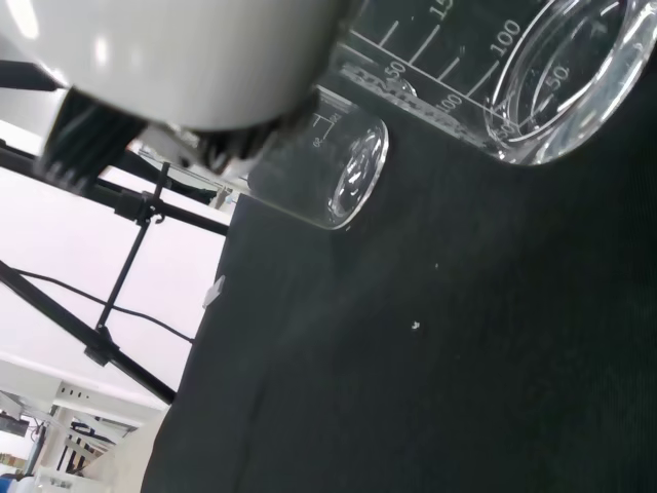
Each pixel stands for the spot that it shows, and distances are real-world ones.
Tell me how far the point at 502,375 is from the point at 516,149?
0.198ft

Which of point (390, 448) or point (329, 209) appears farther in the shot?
point (329, 209)

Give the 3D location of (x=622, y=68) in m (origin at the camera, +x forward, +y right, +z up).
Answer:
(0.153, 0.070, 0.044)

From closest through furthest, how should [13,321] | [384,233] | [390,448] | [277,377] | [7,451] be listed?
[390,448] < [384,233] < [277,377] < [13,321] < [7,451]

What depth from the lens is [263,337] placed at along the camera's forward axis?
36.3cm

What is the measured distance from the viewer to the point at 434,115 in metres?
0.167

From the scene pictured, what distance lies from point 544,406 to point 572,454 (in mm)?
14

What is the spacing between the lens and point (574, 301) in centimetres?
14.4

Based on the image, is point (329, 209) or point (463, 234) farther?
point (329, 209)

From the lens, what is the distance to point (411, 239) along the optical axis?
9.29 inches

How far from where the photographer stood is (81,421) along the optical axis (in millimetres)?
2511

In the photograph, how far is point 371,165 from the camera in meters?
0.306

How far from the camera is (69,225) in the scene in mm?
1880

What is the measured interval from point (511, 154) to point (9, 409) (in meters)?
2.521

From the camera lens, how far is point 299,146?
325mm

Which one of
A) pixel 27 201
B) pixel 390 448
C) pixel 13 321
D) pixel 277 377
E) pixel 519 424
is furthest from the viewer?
pixel 13 321

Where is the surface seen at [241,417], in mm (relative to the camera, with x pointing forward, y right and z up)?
(339, -48, -91)

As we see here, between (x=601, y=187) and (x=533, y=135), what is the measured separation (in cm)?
2.3

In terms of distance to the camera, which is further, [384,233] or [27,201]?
[27,201]

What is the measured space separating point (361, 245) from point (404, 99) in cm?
12.1

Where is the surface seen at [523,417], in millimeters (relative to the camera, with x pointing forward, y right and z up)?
(145, 44, -39)

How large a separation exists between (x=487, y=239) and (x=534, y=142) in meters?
0.034

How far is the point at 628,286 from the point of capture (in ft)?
0.432
